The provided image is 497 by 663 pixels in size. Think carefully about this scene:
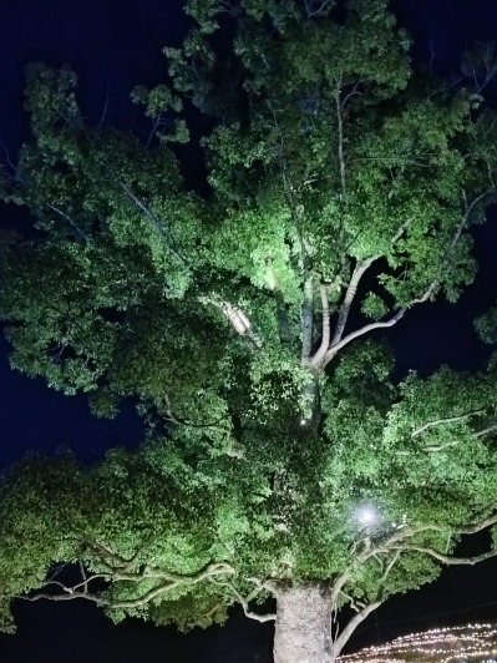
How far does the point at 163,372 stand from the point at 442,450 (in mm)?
3641

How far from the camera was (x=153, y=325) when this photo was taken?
11411 millimetres

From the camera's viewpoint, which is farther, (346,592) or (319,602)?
(346,592)

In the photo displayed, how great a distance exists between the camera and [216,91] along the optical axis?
14026mm

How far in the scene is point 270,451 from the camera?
1146 centimetres

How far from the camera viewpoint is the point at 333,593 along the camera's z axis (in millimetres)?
12681

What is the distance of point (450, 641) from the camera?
1960 centimetres

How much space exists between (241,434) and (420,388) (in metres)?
2.38

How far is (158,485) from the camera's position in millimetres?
11690

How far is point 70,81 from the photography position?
1319 centimetres

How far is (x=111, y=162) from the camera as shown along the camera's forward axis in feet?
41.6

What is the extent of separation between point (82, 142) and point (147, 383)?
11.8 ft

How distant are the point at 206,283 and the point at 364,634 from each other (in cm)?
1324

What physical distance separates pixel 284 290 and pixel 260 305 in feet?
2.18

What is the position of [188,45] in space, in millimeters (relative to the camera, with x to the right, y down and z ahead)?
(-798, -3864, 13909)

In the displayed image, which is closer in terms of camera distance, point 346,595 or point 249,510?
point 249,510

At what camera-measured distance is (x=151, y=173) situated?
41.7ft

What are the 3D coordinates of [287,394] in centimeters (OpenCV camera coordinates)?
(47, 77, 1195)

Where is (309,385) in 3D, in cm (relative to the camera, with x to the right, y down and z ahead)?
(81, 72, 1301)

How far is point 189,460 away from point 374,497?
249cm
